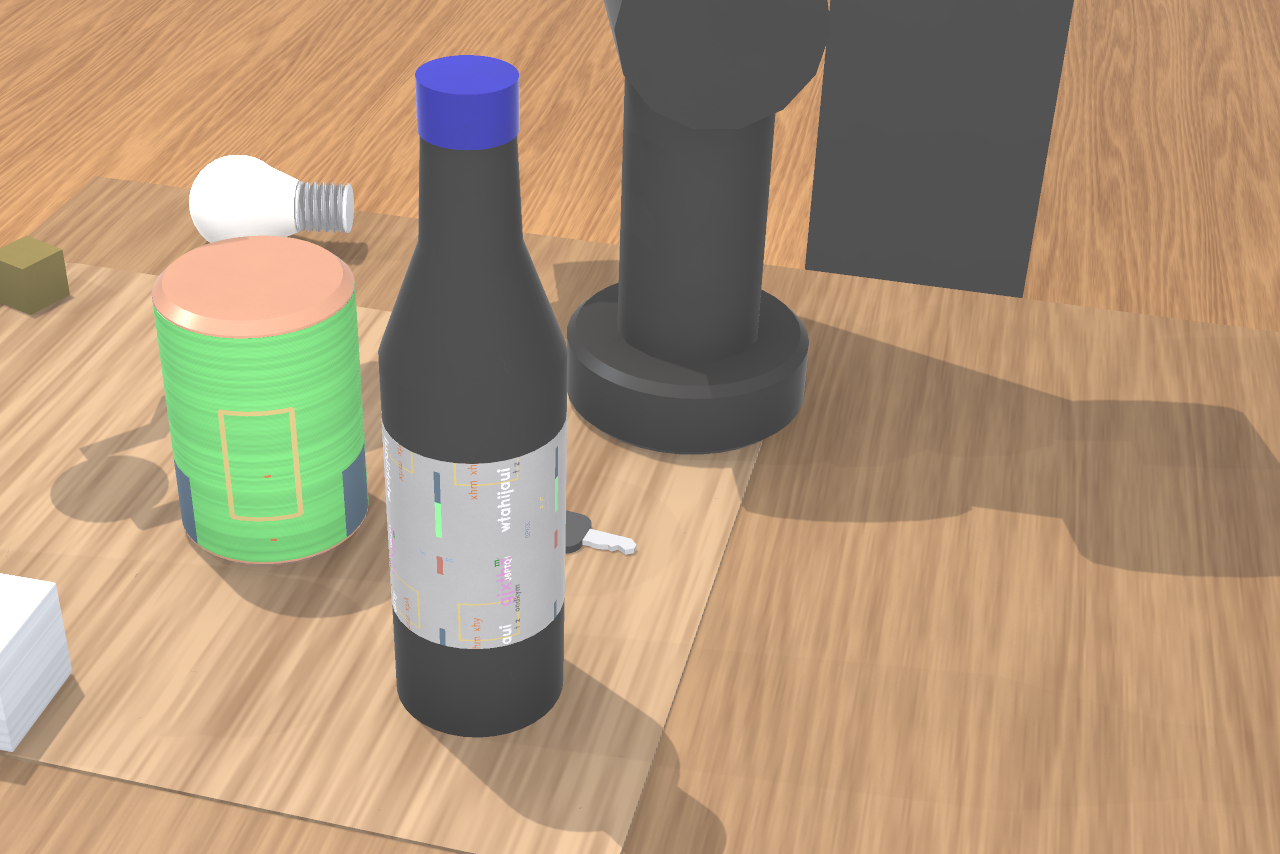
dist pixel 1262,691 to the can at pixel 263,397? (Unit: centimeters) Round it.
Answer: Around 38 cm, point to point.
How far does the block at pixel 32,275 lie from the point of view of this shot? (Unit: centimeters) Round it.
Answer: About 84 cm.
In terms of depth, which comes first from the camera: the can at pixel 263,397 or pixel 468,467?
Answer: The closer one is pixel 468,467.
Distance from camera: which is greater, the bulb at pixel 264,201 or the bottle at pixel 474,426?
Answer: That would be the bulb.
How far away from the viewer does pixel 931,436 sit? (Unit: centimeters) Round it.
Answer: About 79 cm.
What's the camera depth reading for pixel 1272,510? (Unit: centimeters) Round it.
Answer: Pixel 1272,510 sits about 75 cm away.
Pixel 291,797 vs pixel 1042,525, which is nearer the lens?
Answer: Should be pixel 291,797.
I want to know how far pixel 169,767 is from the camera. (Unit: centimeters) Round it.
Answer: The depth is 60 cm.
